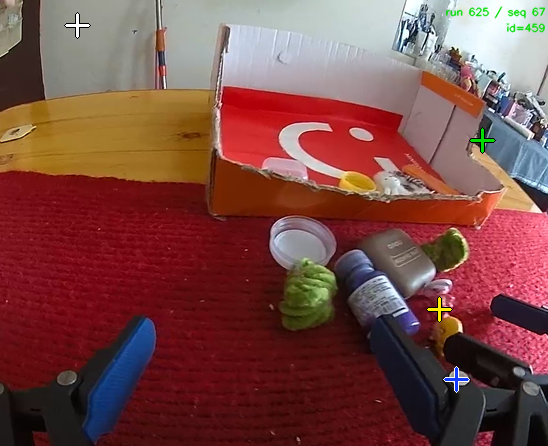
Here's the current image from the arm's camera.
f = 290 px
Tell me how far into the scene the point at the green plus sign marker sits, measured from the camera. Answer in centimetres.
around 80.8 centimeters
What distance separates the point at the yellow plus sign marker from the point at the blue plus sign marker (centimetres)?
around 10.4 centimeters
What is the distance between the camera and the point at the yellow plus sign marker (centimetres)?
around 15.5 centimeters
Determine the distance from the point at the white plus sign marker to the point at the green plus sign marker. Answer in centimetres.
around 176.1 centimeters
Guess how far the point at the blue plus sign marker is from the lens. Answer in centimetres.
around 6.4 centimeters
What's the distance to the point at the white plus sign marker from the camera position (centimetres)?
around 89.0 centimeters
